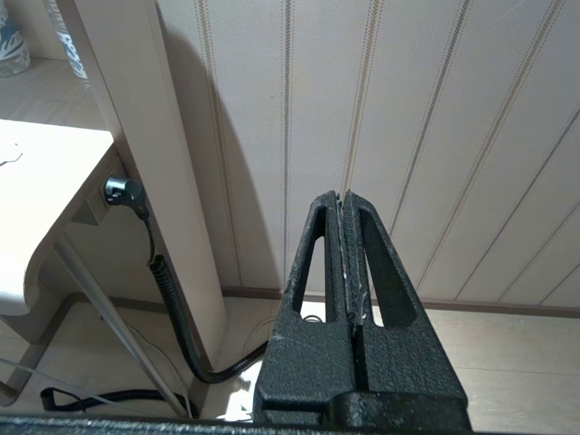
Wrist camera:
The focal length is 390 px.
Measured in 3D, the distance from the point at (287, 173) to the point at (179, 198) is 20 cm.
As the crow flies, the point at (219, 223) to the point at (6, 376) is 68 cm.
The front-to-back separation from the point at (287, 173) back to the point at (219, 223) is 14 cm.
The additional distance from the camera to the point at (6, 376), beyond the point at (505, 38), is 51 cm.
